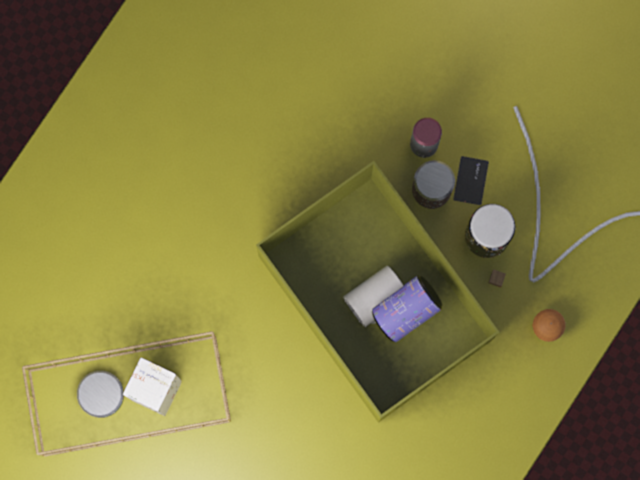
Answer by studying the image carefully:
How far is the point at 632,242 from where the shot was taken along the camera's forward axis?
4.084 metres

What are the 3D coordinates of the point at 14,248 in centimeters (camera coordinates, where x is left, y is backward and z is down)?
(56.8, -408.3, 1.6)

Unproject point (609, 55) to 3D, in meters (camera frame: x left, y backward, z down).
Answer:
(-0.545, -4.131, -0.347)

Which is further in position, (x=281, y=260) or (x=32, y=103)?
(x=32, y=103)

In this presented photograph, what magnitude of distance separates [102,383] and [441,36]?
0.908 m

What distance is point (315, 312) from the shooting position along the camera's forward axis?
4.064 m

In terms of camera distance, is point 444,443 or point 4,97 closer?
point 444,443

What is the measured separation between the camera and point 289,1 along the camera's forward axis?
4.145m

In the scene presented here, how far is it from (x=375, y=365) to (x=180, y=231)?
440 mm

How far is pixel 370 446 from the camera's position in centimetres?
403.4

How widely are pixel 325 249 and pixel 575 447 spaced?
3.443 feet

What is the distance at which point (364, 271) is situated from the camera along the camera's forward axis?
407.4 centimetres

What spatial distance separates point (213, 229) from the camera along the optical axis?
4.088 meters

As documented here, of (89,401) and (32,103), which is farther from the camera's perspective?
(32,103)

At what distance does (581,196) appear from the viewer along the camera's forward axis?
4.095 metres

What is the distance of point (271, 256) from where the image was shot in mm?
4078

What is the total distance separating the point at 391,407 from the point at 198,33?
791 mm

